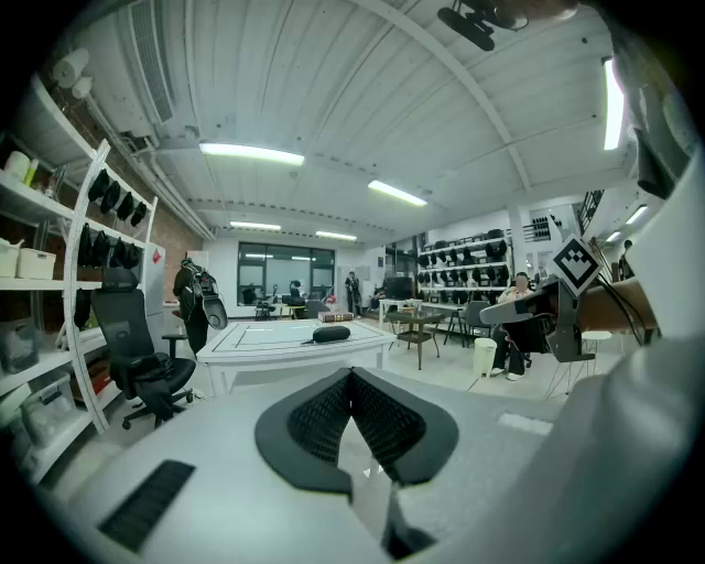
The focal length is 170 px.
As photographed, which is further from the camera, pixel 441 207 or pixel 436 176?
pixel 441 207

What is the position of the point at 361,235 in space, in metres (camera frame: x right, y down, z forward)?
(0.291, -1.501, 5.114)

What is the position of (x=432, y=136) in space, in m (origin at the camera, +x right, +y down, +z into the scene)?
(0.996, -1.838, 1.557)

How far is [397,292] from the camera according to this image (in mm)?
3414

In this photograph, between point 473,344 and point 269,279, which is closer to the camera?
point 473,344

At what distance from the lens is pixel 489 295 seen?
7.921ft

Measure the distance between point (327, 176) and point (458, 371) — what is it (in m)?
3.482

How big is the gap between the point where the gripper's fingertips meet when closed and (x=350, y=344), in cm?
56.3

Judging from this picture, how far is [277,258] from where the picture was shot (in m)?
4.767

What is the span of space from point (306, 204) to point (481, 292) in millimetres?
4036

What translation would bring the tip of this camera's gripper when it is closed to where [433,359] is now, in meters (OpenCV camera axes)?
(1.143, 1.046, 2.002)

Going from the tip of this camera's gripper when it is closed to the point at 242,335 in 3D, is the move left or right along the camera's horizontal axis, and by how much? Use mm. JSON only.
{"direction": "left", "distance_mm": 526}

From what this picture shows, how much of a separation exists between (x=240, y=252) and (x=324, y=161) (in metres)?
3.838

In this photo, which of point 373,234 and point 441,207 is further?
point 373,234

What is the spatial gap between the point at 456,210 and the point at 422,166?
1.944 meters

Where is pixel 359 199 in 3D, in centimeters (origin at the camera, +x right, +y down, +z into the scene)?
(15.2, -179.1, 336.6)

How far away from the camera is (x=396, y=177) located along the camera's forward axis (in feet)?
8.331

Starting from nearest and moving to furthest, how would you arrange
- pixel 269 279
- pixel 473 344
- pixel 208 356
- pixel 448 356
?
pixel 208 356
pixel 448 356
pixel 473 344
pixel 269 279

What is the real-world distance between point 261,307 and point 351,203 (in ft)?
11.442

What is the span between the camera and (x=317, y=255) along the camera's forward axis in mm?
5361

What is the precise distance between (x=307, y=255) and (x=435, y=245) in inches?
147.87

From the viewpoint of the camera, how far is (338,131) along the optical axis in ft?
5.292

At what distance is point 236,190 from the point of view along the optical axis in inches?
103.77

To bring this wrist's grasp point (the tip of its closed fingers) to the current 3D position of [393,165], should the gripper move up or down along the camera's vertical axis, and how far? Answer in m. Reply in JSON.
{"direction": "up", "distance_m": 1.876}

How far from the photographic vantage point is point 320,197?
326.1 cm

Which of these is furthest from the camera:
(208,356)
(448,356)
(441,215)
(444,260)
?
(441,215)

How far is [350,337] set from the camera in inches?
28.67
